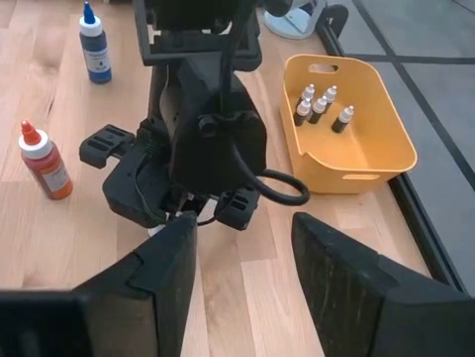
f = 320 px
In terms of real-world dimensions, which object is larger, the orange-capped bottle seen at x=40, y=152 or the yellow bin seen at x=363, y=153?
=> the yellow bin
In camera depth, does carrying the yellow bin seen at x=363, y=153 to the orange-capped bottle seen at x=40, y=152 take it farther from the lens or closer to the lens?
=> closer
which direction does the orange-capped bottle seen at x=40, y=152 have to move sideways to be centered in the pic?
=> right
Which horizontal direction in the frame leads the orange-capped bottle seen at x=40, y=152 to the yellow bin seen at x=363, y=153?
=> right
